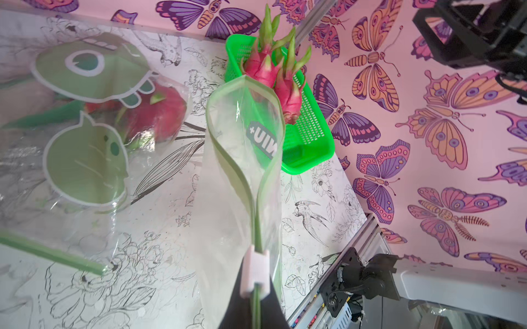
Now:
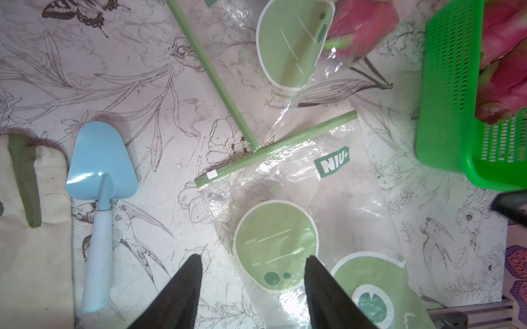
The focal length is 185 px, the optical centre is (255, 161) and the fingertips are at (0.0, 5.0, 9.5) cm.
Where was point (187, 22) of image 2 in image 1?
out of view
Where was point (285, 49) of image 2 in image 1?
[88, 173]
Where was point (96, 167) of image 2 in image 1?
out of view
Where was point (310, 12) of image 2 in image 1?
[94, 138]
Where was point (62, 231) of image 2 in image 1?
out of view
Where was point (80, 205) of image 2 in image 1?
out of view
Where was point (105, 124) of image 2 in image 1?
out of view
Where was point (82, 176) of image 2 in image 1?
out of view
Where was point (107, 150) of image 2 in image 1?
out of view
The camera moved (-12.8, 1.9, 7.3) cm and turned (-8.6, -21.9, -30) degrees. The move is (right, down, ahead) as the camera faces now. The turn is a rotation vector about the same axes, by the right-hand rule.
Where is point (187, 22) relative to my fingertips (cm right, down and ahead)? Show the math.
In image 1: out of view, so can't triangulate
Depth by eye ≈ 21.7 cm
Right of the camera ≈ -7.9 cm
Down from the camera ≈ -15.3 cm
From the fingertips = (right, down, depth) − fingertips = (-7.9, -15.3, 21.7) − (0.0, 5.0, 9.5) = (-7.9, -20.3, 12.2) cm
Between the fingers? no
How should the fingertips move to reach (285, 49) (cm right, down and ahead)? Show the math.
In image 1: (88, 173)
Lens distortion: small
Corrected for the turn = (88, 173) rotated by (8.6, 21.9, 30) degrees = (201, 93)
Parallax in x = 201 − 285 = -84 px
Pixels from centre = 201 − 255 = -54 px
Depth = (focal length × move right − pixels from centre × move ahead) / parallax = (185 × (-12.8) − (-54) × 7.3) / (-84) = (-2368 − (-394.2)) / (-84) = -1973.8 / (-84) = 23.5 cm
Right of the camera ≈ 3.9 cm
Down from the camera ≈ -13.3 cm
From the fingertips = (right, down, depth) − fingertips = (3.9, -13.3, 23.5) − (0.0, 5.0, 9.5) = (3.9, -18.3, 14.0) cm
Between the fingers? no
